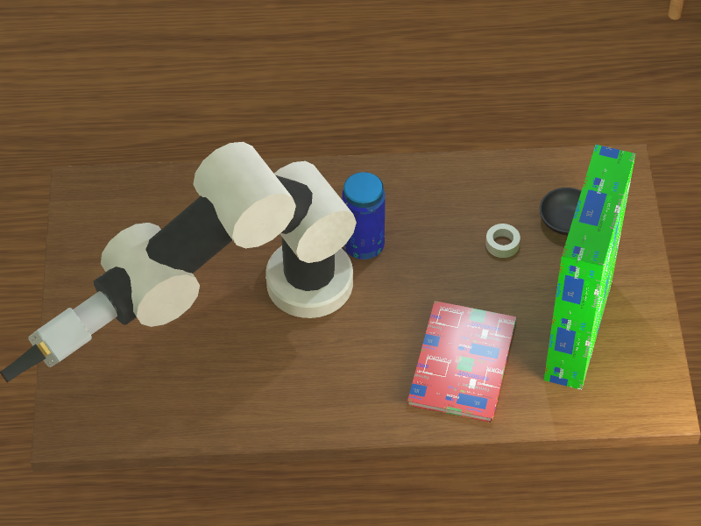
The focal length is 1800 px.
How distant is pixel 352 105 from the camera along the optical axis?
12.603 ft

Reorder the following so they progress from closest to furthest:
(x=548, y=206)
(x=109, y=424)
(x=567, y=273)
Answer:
(x=567, y=273) → (x=109, y=424) → (x=548, y=206)

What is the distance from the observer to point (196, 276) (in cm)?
274.3

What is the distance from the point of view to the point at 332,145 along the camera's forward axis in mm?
3775

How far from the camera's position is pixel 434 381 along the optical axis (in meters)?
2.611

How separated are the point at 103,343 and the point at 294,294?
29.2 centimetres

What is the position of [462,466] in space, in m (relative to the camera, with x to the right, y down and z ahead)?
(0.206, 0.375, 3.312)

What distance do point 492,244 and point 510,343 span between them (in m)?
0.177

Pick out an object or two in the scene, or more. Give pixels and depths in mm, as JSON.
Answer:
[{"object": "book", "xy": [462, 361], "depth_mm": 2632}, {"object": "jar", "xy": [365, 214], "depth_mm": 2663}]

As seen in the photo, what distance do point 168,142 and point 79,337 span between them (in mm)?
1385

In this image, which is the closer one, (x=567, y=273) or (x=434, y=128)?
(x=567, y=273)

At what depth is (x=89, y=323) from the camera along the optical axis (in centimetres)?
248.7

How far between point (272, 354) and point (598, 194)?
1.798ft

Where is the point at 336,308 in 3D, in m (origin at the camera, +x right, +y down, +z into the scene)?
(-0.020, 0.068, 2.695)

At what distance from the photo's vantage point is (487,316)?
2.679 metres

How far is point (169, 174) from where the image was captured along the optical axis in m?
2.862

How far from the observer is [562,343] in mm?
2537
